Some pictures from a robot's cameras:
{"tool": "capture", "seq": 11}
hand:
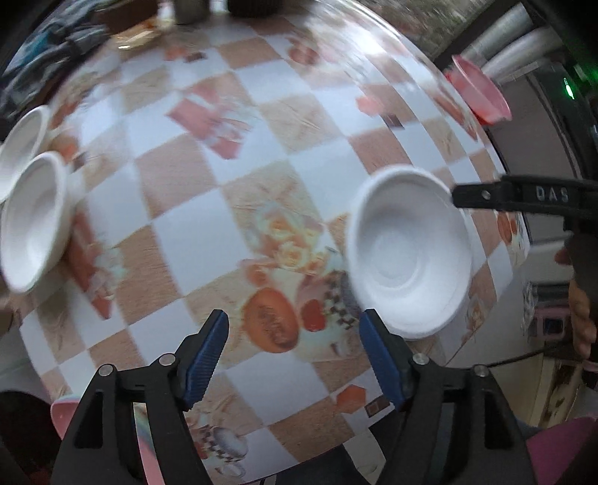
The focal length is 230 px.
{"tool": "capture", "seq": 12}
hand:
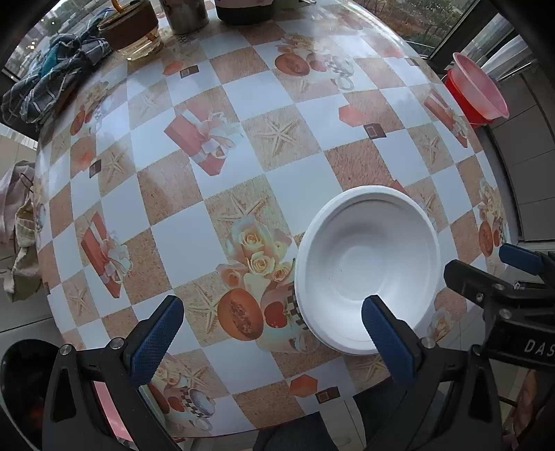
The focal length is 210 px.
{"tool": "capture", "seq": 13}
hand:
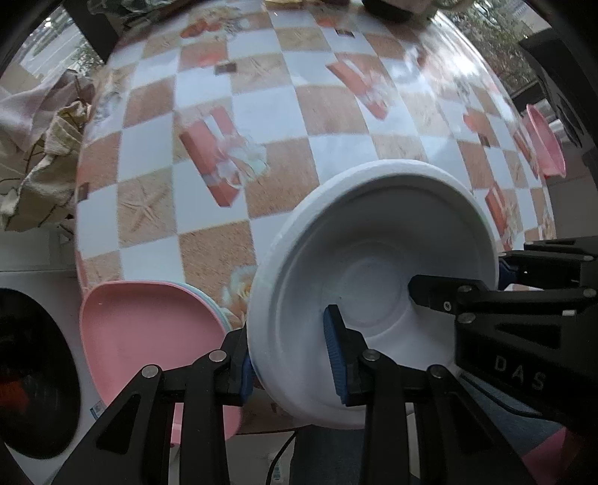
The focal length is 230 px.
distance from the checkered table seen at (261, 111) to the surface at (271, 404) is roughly 28.0cm
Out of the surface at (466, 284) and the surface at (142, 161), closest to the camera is the surface at (466, 284).
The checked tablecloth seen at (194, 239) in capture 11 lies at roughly 17.7cm from the camera.
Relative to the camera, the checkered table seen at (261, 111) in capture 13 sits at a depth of 19.4cm.
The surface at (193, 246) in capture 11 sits 17.6cm from the camera.
